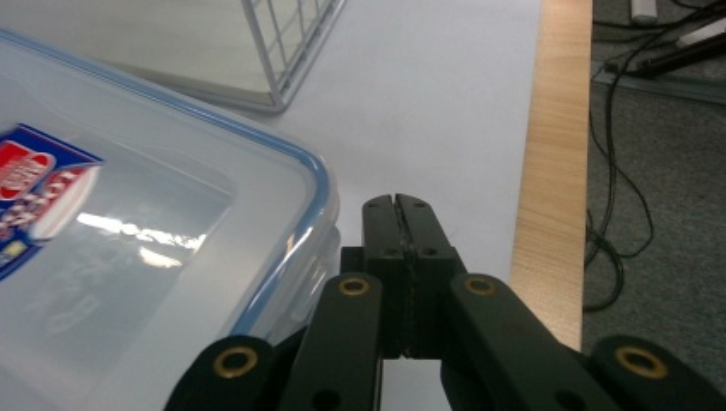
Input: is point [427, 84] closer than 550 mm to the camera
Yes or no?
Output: Yes
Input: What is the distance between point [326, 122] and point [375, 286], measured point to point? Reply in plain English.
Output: The distance is about 161 mm.
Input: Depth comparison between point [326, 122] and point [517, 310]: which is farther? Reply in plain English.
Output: Point [326, 122] is more distant.
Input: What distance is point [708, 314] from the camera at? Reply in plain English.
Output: 856 mm or so.
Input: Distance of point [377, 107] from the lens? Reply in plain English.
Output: Around 223 mm.
